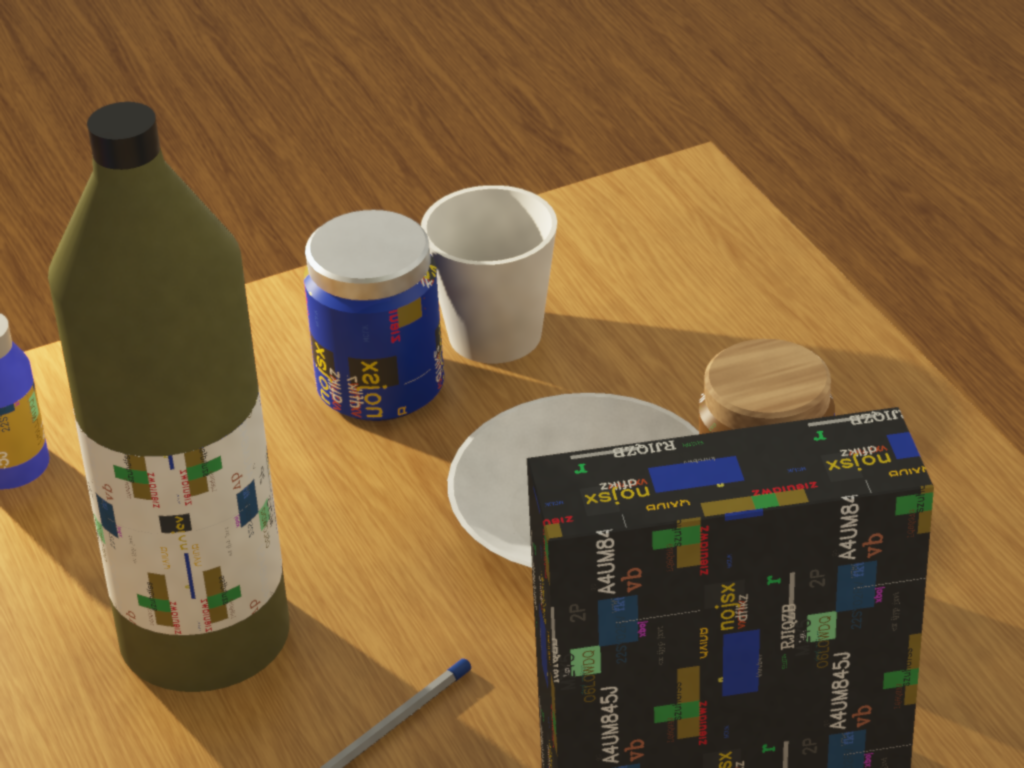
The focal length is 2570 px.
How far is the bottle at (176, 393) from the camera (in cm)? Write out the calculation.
True size ≈ 8.6 cm
Edge pixels: (74, 413), (257, 379)
Size in pixels = √((257 − 74)² + (413 − 379)²) = 186 px
Depth = focal length × true size ÷ size in pixels = 2570 × 8.6 ÷ 186 = 118.8 cm
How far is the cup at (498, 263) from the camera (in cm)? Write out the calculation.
True size ≈ 10.1 cm
Edge pixels: (480, 186), (521, 356)
Size in pixels = √((521 − 480)² + (356 − 186)²) = 175 px
Depth = focal length × true size ÷ size in pixels = 2570 × 10.1 ÷ 175 = 148.3 cm
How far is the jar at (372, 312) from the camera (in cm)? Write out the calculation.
True size ≈ 11.7 cm
Edge pixels: (365, 211), (381, 420)
Size in pixels = √((381 − 365)² + (420 − 211)²) = 210 px
Depth = focal length × true size ÷ size in pixels = 2570 × 11.7 ÷ 210 = 143.2 cm
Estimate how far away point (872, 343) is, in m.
1.480
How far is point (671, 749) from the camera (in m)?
1.147
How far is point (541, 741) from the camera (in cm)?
120.4
